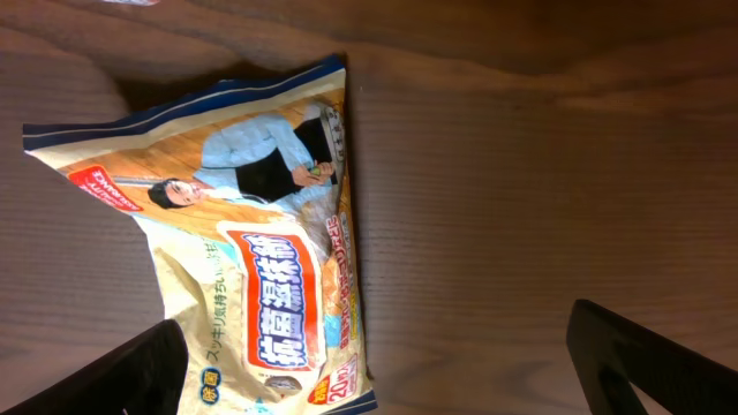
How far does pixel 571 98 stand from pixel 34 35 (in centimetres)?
27.1

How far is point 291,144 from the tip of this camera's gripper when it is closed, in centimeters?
9.8

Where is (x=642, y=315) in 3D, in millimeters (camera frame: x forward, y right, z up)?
(263, 197, -78)

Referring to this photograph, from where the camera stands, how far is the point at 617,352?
77 mm

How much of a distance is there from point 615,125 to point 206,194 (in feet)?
0.718

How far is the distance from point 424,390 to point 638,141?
216 millimetres

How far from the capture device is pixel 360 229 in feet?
0.731

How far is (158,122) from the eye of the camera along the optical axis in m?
0.159

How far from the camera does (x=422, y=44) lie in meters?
0.188

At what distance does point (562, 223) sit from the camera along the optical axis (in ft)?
0.758

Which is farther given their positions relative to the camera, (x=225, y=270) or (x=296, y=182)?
(x=225, y=270)

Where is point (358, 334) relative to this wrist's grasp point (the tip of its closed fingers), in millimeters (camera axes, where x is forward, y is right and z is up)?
(121, -4, -40)

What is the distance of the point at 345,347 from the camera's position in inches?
8.07

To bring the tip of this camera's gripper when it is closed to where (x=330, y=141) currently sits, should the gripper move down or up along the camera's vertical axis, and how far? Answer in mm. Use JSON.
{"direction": "up", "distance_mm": 65}

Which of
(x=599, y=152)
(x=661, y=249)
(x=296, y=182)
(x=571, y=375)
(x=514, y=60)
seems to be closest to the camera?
(x=296, y=182)

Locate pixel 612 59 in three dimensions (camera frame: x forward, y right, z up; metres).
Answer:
(0.197, 0.131, 0.078)

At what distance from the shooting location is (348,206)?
0.640 feet

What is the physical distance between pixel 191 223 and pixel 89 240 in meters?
0.088

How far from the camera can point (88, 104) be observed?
0.613ft

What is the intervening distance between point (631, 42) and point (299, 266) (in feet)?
0.681

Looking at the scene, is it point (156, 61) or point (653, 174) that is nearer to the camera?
point (156, 61)

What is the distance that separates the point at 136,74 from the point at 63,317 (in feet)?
0.528

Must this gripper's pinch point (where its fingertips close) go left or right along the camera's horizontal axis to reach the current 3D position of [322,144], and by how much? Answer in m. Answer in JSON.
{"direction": "left", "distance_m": 0.020}

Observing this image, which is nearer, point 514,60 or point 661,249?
point 514,60

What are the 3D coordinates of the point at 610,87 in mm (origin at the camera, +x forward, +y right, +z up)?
(202, 134, 65)

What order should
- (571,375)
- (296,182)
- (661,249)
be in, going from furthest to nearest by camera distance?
(571,375) → (661,249) → (296,182)

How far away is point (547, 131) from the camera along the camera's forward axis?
8.23 inches
